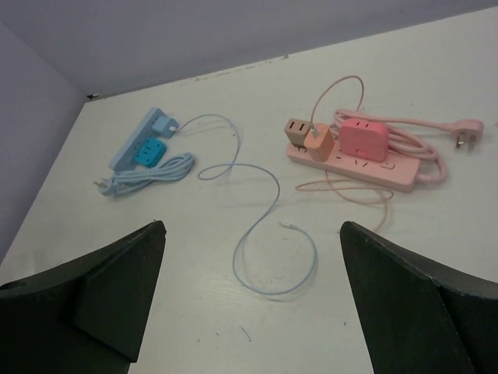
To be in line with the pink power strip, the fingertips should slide 19.1 centimetres right.
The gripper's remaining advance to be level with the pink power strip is 20.3 centimetres.
